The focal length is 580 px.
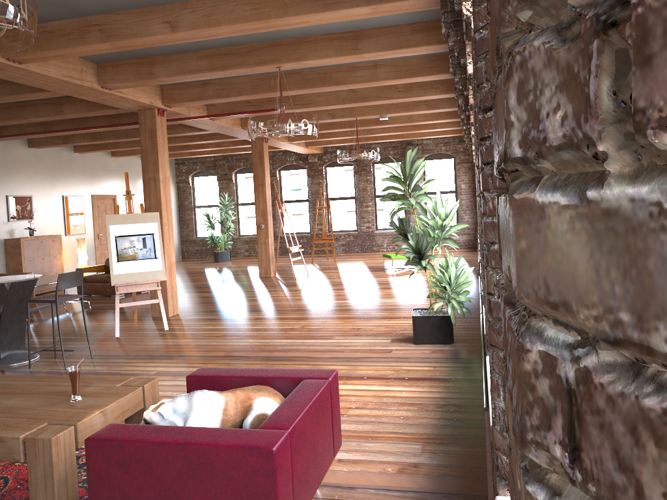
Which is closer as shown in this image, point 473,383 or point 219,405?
point 219,405

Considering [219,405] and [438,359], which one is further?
[438,359]

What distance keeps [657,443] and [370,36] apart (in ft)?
20.7

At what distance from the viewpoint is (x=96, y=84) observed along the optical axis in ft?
22.8

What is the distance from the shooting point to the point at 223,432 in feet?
7.98

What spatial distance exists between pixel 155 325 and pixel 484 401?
5.73 metres

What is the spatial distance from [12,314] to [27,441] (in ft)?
14.0

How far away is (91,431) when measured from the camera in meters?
2.86

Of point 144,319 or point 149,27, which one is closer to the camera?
point 149,27

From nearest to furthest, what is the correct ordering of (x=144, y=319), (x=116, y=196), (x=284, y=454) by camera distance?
(x=284, y=454), (x=144, y=319), (x=116, y=196)

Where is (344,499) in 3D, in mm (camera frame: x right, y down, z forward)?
(56, 1433, 2992)

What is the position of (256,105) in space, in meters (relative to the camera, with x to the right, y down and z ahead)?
(-1.28, -1.96, 9.60)

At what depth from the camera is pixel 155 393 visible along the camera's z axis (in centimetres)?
343

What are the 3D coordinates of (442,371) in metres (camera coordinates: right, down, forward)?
(0.97, 1.31, 5.12)

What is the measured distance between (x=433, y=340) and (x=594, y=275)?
602 centimetres

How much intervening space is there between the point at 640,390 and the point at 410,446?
11.9ft

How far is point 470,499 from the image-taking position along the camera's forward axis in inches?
115

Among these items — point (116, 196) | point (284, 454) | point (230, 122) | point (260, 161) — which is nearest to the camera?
point (284, 454)

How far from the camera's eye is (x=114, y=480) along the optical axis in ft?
7.96

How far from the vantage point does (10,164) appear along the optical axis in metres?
11.9

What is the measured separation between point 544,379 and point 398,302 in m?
8.57

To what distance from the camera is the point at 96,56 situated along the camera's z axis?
21.8 ft

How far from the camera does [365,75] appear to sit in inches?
302
